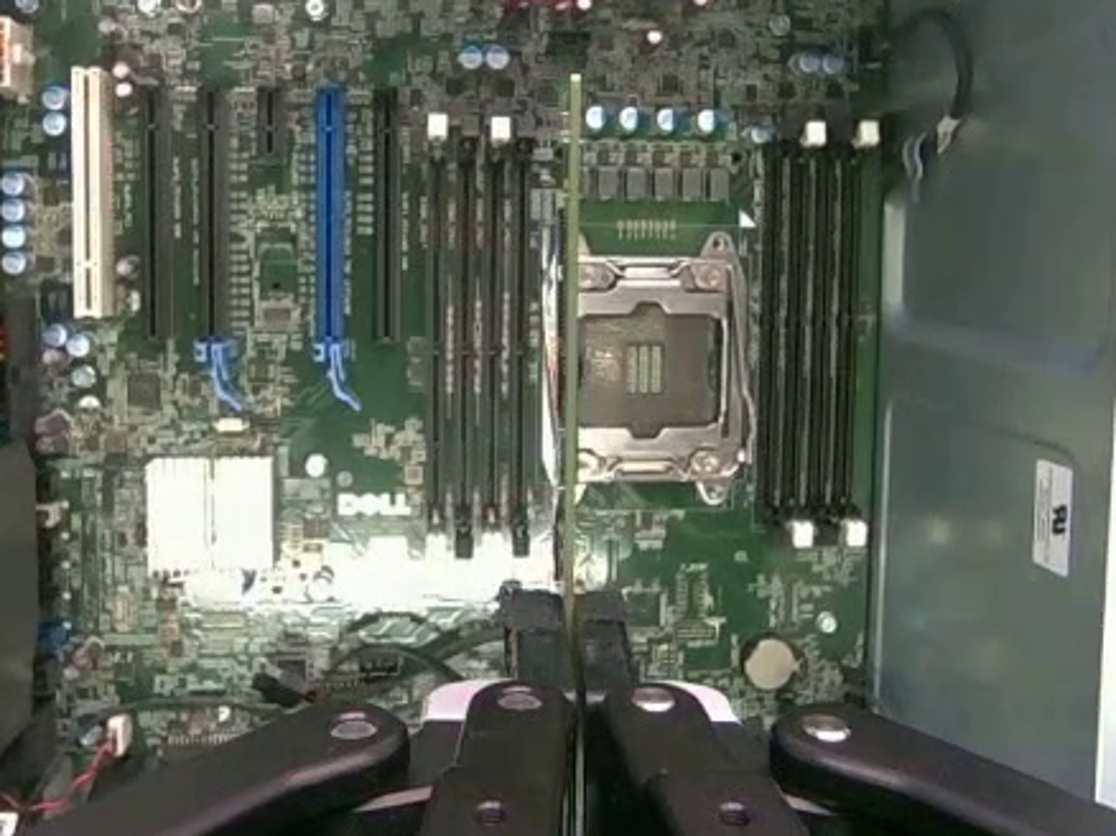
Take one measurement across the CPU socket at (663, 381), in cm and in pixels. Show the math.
True size: about 8.3 cm
Endpoints: (663, 258), (663, 480)
Apparent size = 480 - 258 = 222 px
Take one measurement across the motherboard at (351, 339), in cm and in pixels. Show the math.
True size: about 30.4 cm
Endpoints: (42, 354), (874, 315)
Apparent size = sqrt((874 - 42)^2 + (354 - 315)^2) = 833 px
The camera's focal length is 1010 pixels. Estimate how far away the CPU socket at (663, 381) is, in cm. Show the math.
Depth = focal length * true size / apparent size = 1010 * 8.3 / 222 = 37.8 cm
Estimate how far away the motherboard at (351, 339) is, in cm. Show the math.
Depth = focal length * true size / apparent size = 1010 * 30.4 / 833 = 36.9 cm
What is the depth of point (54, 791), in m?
0.362
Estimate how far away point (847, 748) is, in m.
0.097
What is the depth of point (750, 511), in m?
0.385
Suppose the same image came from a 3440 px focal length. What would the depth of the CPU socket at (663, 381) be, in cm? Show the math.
Depth = focal length * true size / apparent size = 3440 * 8.3 / 222 = 128.6 cm
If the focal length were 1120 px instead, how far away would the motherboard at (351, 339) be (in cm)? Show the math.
Depth = focal length * true size / apparent size = 1120 * 30.4 / 833 = 40.9 cm
